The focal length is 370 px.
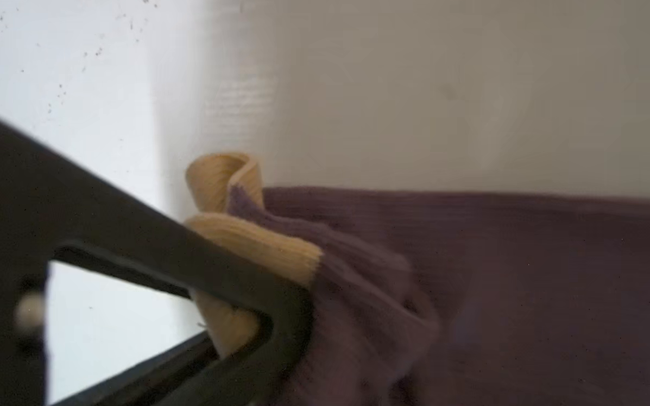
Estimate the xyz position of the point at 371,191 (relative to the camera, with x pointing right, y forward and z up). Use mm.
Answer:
(14, 112, 3)

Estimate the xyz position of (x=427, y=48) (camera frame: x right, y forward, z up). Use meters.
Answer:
(0.027, 0.105, 0.039)

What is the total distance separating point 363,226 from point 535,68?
0.189ft

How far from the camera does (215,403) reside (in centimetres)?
6.6

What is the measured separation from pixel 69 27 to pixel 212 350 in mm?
138

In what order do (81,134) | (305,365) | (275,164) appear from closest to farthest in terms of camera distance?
(305,365)
(275,164)
(81,134)

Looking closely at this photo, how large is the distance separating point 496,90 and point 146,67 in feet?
0.38

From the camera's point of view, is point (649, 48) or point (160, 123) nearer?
point (649, 48)

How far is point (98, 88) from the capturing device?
5.57 inches

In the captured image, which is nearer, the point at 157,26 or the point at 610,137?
the point at 610,137

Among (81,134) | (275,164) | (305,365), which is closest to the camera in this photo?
(305,365)

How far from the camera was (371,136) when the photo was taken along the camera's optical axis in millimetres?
111

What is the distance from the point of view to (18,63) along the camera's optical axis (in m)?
0.15

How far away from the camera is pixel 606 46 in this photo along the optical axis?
0.09 m

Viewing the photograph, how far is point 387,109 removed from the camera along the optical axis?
0.11 metres

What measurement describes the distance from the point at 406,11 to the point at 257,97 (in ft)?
0.16

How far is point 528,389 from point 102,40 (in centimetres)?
18.0

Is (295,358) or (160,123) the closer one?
(295,358)

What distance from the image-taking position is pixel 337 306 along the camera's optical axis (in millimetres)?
91

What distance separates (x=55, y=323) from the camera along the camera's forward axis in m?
0.16

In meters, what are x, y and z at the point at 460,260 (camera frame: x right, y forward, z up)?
(0.037, 0.102, -0.015)

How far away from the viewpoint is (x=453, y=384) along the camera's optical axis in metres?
0.10

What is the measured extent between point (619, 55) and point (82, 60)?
174 millimetres
